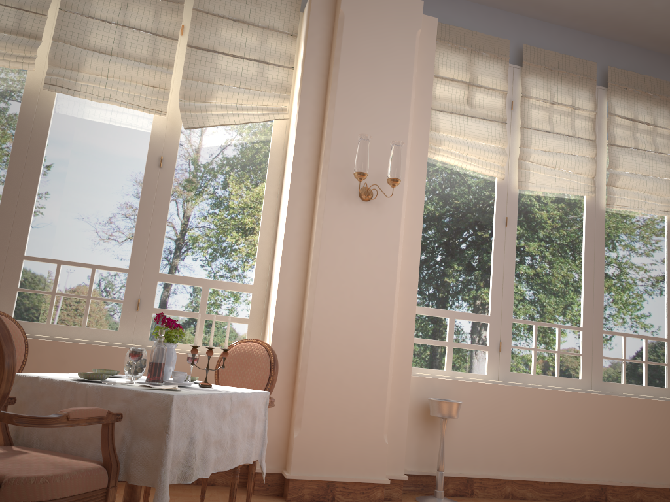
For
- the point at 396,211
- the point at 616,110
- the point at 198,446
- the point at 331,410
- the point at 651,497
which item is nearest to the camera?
the point at 198,446

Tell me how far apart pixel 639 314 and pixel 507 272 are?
128cm

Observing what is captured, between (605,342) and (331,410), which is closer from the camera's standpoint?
(331,410)

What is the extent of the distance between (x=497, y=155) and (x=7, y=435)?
12.5 feet

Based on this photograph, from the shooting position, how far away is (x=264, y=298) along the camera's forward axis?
4.07m

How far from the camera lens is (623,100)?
5099 millimetres

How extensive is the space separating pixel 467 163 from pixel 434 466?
2283 millimetres

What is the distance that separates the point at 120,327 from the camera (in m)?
3.79

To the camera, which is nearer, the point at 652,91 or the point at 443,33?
the point at 443,33

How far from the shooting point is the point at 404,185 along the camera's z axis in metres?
3.92

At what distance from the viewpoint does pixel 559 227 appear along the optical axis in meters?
4.79

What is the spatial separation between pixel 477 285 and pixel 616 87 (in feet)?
7.42

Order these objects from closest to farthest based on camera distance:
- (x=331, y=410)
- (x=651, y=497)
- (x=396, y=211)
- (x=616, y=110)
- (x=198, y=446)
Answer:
1. (x=198, y=446)
2. (x=331, y=410)
3. (x=396, y=211)
4. (x=651, y=497)
5. (x=616, y=110)

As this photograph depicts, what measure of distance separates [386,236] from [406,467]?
1601mm

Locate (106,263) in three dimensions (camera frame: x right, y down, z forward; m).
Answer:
(-1.51, 0.04, 3.84)

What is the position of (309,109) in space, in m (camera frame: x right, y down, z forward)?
(-0.17, -1.02, 3.98)

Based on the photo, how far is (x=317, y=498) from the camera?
3.47 metres

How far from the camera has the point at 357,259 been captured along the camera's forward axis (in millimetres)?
3755

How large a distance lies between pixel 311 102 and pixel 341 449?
2.29 metres

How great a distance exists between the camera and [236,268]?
4.05 meters

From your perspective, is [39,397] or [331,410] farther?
[331,410]

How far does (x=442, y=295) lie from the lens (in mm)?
4427

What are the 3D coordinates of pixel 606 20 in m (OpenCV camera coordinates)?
(2.37, -2.08, 5.07)
